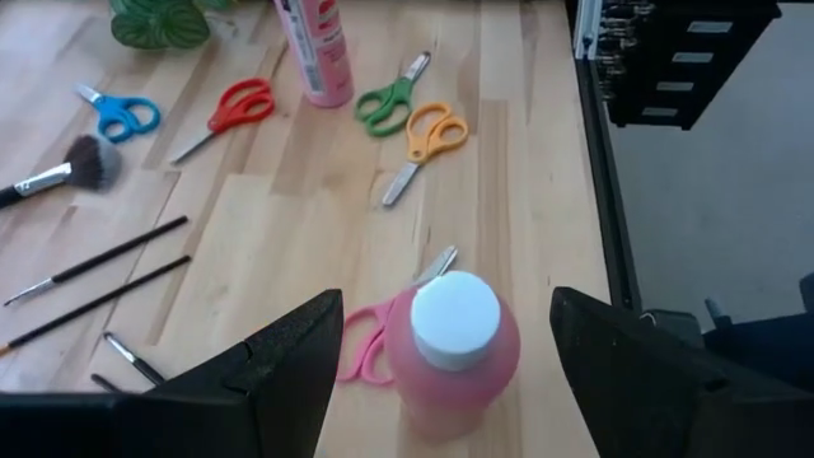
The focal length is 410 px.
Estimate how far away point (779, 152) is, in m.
1.40
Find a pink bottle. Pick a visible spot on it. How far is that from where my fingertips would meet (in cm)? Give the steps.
Where the fingertips would meet: pixel (448, 304), depth ≈ 11.0 cm
Pink bottle: pixel (332, 75), depth ≈ 37.7 cm
Ahead = object depth - fingertip depth = 37.7 - 11.0 = 26.7 cm
Right of the fingertips ≈ -8.2 cm
Down from the fingertips ≈ -16.3 cm
Distance = √(ahead² + right² + down²) = √(26.7² + (-8.2)² + (-16.3)²) = 32.3 cm
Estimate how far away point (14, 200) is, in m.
0.36
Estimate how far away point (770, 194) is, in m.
1.31
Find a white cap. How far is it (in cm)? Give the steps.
Location: (455, 305)
Opposite edges: (418, 345), (494, 294)
Span in pixels = √((494 - 418)² + (345 - 294)²) = 92 px
Physical span ≈ 2.8 cm
Depth = focal length · physical span / span in pixels = 410 · 2.8 / 92 = 12.5 cm
